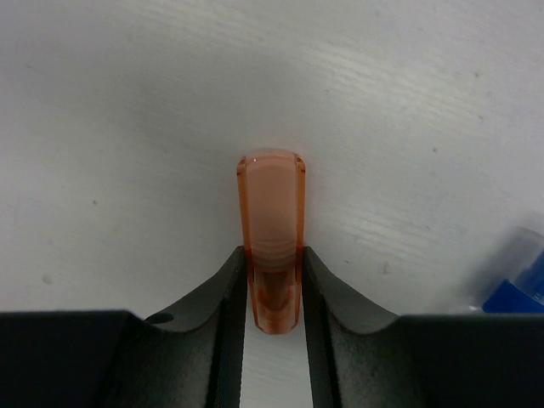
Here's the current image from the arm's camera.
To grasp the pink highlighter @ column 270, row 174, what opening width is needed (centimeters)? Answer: 2.4 centimeters
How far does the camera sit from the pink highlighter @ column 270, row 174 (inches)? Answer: 5.0 inches
